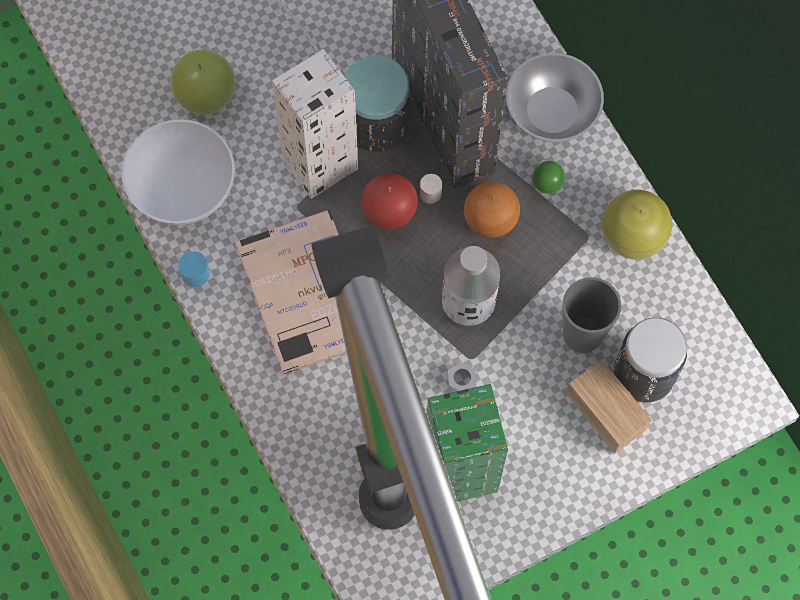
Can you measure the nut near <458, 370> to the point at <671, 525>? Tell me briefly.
Around 0.9 m, point to point.
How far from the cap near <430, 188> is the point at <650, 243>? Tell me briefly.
About 0.3 m, straight-line.
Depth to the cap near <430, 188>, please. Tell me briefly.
I'd say 2.2 m.
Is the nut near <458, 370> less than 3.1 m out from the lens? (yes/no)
yes
